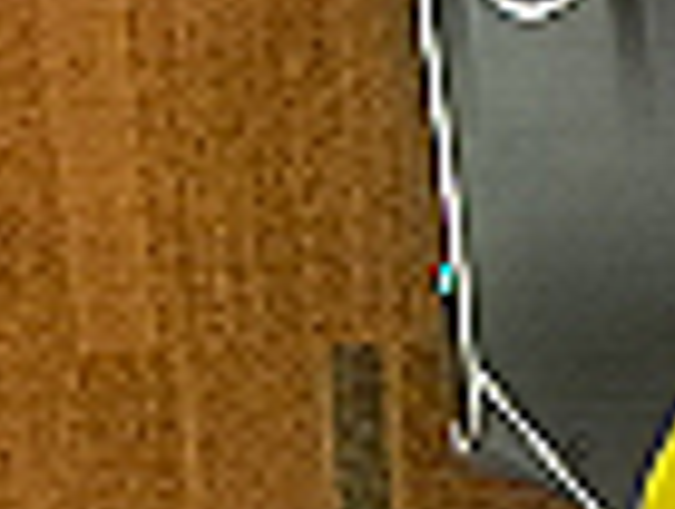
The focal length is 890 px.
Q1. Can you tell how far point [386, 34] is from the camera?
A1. 27 inches

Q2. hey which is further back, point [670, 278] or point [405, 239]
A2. point [405, 239]

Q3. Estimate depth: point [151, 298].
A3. 30 inches

